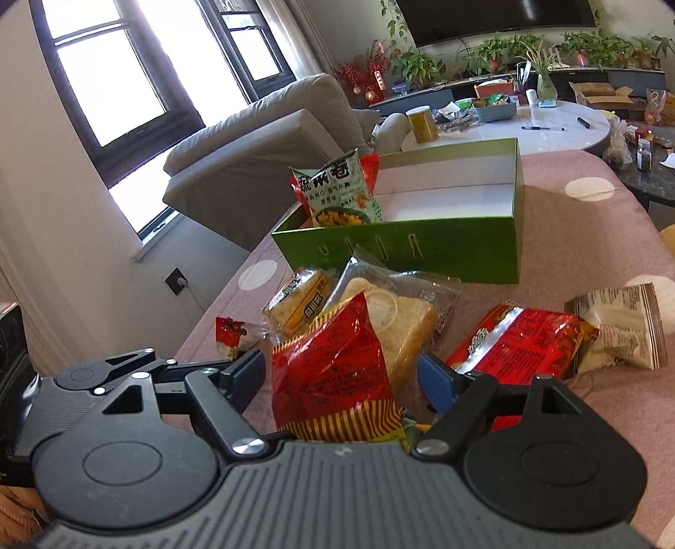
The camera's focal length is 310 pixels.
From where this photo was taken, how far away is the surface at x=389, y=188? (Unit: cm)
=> 48 centimetres
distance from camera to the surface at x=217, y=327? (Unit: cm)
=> 31 centimetres
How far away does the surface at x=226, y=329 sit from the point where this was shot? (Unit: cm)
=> 31 centimetres
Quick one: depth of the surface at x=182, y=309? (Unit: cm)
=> 117 centimetres
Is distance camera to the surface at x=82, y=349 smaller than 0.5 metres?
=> no
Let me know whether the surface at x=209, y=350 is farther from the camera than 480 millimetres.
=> no
